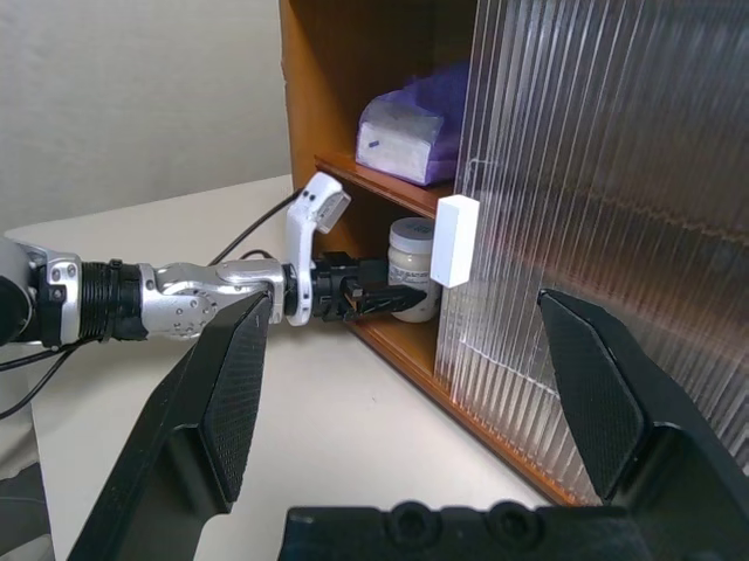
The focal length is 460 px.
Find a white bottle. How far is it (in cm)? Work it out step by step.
Position in the image: (412, 234)
Edges: (407, 219), (418, 321)
Apparent span = √((418 − 407)² + (321 − 219)²) = 103 px
True span ≈ 8.8 cm
Distance from the camera = focal length × true span ÷ apparent span = 460 × 8.8 ÷ 103 = 39.3 cm
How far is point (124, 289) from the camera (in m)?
0.309
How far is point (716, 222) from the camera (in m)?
0.176
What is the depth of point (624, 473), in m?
0.072
